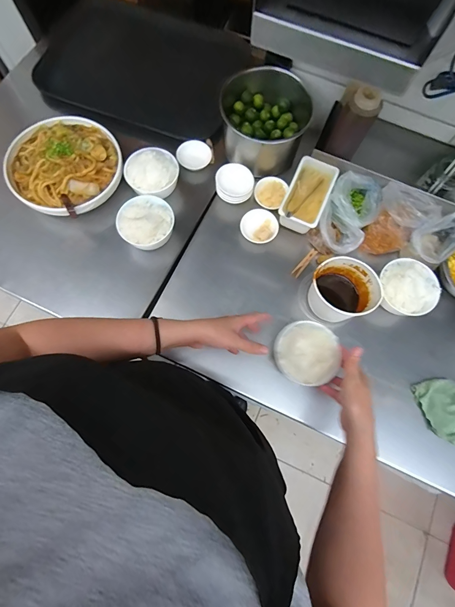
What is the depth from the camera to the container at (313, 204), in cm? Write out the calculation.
Edge pixels: (321, 161), (292, 231)
True span parallel to the image plane ≈ 14.7 cm
Span in the image = √((321 − 292)² + (231 − 161)²) = 76 px
Focal length ≈ 300 px
Distance from the camera = focal length × true span ÷ span in the image = 300 × 14.7 ÷ 76 = 58.0 cm
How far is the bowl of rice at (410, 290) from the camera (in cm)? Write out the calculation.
Edge pixels: (381, 287), (441, 287)
True span parallel to the image plane ≈ 11.0 cm
Span in the image = 441 − 381 = 60 px
Distance from the camera = focal length × true span ÷ span in the image = 300 × 11.0 ÷ 60 = 55.0 cm
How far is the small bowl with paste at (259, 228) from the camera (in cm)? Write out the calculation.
Edge pixels: (239, 226), (279, 226)
True span parallel to the image plane ≈ 7.9 cm
Span in the image = 279 − 239 = 40 px
Distance from the camera = focal length × true span ÷ span in the image = 300 × 7.9 ÷ 40 = 59.2 cm
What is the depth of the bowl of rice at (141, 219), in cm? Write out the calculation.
Edge pixels: (115, 222), (174, 222)
True span parallel to the image plane ≈ 11.5 cm
Span in the image = 174 − 115 = 59 px
Distance from the camera = focal length × true span ÷ span in the image = 300 × 11.5 ÷ 59 = 58.5 cm
